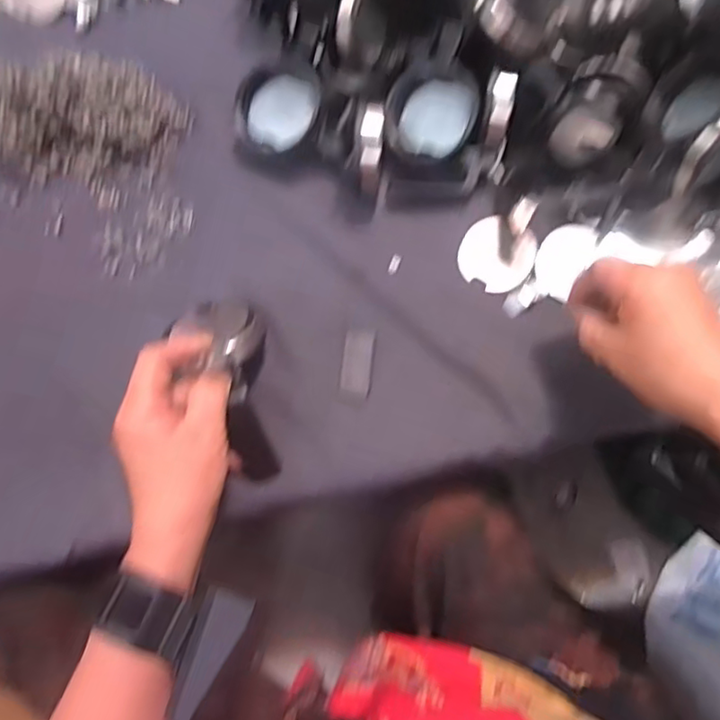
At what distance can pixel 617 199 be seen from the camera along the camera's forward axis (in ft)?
1.548

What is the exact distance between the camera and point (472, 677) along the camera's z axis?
1.367 ft

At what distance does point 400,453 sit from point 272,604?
0.544 meters

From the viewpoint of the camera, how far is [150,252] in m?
0.482

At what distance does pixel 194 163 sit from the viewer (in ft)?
1.683

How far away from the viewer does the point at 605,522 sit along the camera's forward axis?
0.848 metres

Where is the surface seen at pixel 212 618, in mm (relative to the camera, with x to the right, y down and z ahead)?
(-79, 137, 324)

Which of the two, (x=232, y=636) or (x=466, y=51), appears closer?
(x=232, y=636)

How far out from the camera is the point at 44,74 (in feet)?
1.566

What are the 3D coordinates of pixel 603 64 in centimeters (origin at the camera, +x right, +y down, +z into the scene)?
(18.6, -22.6, 46.4)

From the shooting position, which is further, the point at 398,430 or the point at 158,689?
the point at 398,430

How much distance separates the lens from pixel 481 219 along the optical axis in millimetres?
481

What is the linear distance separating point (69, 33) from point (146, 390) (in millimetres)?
426

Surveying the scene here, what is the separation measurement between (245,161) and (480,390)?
275 millimetres

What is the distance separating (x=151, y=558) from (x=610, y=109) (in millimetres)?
446

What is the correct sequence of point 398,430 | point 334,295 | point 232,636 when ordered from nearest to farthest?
point 232,636 → point 398,430 → point 334,295

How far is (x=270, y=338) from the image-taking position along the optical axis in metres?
0.447

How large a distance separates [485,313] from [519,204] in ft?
0.317

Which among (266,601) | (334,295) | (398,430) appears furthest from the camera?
(266,601)

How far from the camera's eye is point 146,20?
0.594m

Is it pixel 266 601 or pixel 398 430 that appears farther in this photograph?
pixel 266 601

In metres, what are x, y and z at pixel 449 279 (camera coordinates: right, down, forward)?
(0.069, -0.062, 0.468)

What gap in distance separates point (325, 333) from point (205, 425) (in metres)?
0.130
